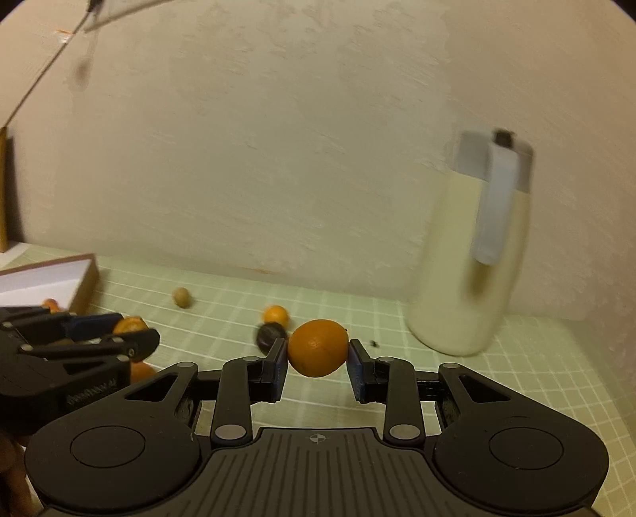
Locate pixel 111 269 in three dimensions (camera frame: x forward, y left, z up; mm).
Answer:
(454, 374, 9)

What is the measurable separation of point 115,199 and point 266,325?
1.328ft

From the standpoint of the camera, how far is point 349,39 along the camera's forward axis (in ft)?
1.015

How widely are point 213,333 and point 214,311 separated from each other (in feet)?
0.149

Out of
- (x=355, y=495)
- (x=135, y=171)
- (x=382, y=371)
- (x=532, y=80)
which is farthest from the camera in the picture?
(x=135, y=171)

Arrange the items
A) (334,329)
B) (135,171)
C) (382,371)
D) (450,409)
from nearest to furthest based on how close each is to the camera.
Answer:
(450,409), (382,371), (334,329), (135,171)

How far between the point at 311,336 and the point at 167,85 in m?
0.464

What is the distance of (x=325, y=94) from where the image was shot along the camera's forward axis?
1.153 ft

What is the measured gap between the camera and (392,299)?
1.540 ft

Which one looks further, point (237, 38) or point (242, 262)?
point (242, 262)

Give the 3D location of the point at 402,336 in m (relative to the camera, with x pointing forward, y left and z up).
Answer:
(0.373, -0.113, -0.080)

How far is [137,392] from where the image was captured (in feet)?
0.228

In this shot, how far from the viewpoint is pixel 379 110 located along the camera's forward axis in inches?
13.84

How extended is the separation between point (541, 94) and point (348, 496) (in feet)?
1.695

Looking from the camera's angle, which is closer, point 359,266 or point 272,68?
point 272,68

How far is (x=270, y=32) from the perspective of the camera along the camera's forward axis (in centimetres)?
31.5

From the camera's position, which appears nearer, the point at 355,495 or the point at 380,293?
the point at 355,495

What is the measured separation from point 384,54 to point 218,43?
0.796 ft

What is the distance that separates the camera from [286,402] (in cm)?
26.9

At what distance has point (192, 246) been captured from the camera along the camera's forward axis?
48.1 cm

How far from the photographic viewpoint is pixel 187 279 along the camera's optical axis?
0.450 m

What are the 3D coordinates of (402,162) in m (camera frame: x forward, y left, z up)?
(0.378, -0.120, 0.155)

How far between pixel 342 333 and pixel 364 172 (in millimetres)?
310
